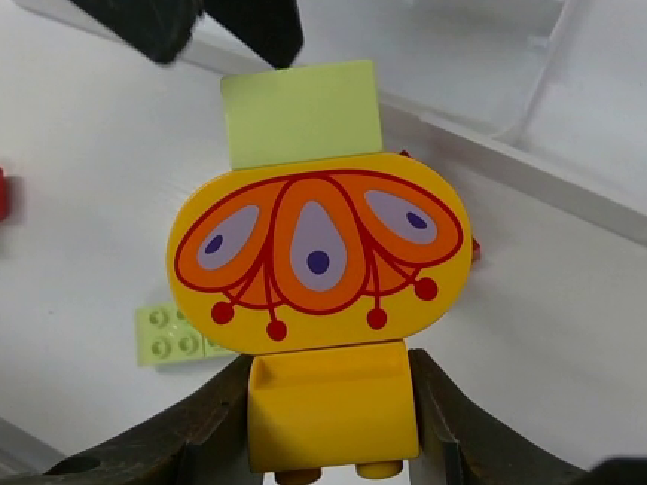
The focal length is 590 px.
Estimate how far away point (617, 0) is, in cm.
30.9
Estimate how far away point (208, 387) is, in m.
0.111
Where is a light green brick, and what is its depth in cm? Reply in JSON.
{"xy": [316, 110], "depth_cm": 11.7}
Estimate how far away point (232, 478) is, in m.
0.100
